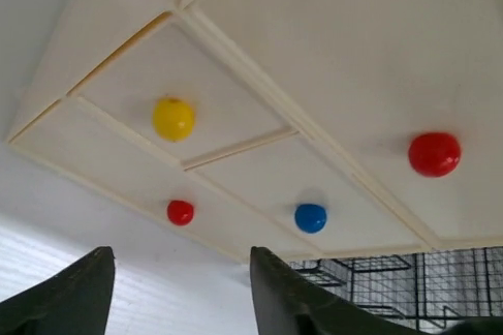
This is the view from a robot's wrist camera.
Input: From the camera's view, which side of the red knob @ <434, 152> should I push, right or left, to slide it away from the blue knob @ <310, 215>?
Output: Left.
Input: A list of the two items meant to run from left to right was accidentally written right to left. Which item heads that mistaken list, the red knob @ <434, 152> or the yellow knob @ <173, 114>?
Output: The red knob.
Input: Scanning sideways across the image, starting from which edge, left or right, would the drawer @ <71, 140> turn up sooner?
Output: Left.
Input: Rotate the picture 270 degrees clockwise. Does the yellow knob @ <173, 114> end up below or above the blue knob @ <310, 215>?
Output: Below.
